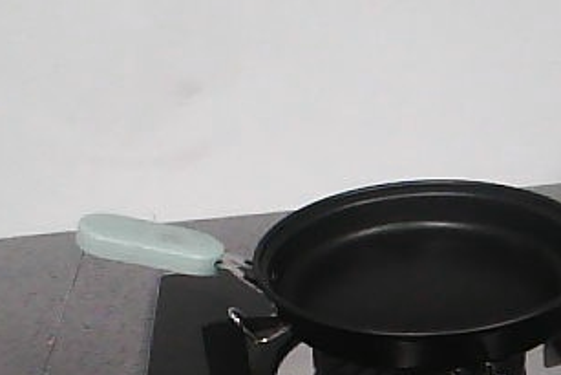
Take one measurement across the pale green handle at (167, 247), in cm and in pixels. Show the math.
Real size ≈ 6.3 cm
Opposite edges: (77, 230), (221, 258)
Size in pixels = √((221 - 77)² + (258 - 230)²) = 147 px
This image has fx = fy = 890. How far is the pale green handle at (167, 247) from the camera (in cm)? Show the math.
Distance = focal length × real size / size in pixels = 890 × 6.3 / 147 = 38.1 cm
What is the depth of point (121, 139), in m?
0.67
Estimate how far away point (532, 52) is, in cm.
67.5
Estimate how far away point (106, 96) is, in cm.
65.2
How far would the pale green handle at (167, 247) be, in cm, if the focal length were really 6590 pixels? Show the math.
Distance = focal length × real size / size in pixels = 6590 × 6.3 / 147 = 282.4 cm
